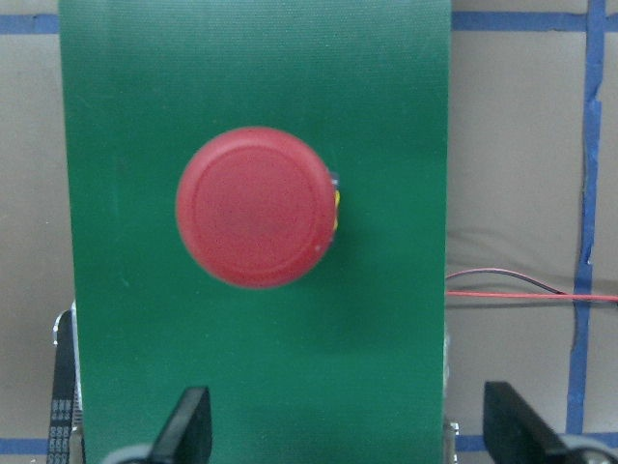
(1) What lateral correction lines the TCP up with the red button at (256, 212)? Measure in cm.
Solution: I'd say 2.8 cm left.
